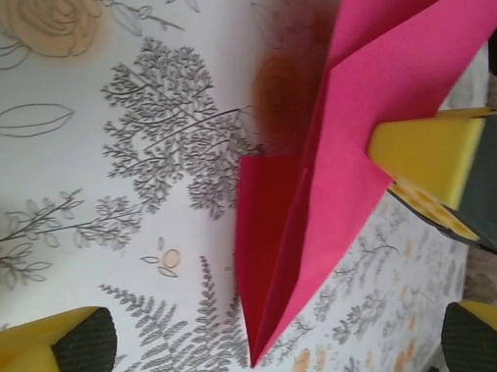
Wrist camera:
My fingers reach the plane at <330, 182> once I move 0.8 inches right, 0.3 inches up and 2.5 inches forward.
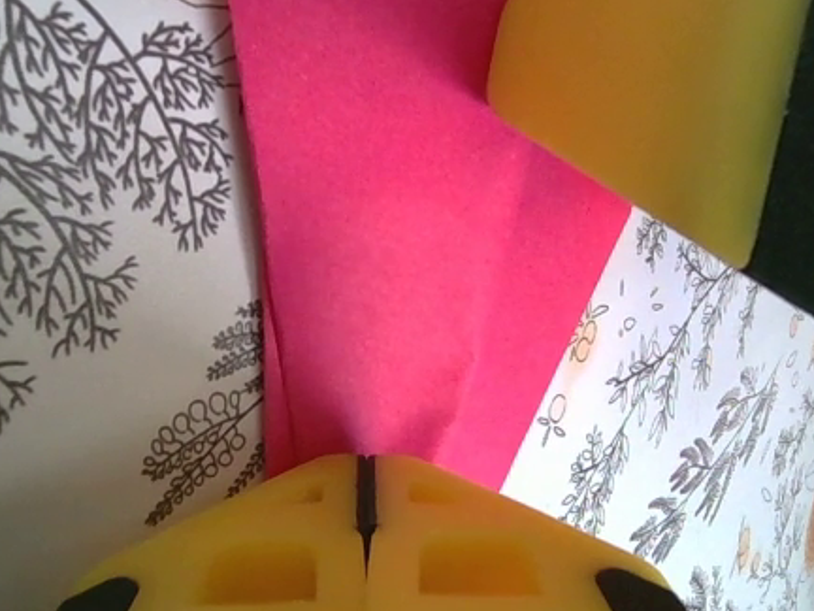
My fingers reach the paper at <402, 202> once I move 0.2 inches right, 1.3 inches up and 0.6 inches forward.
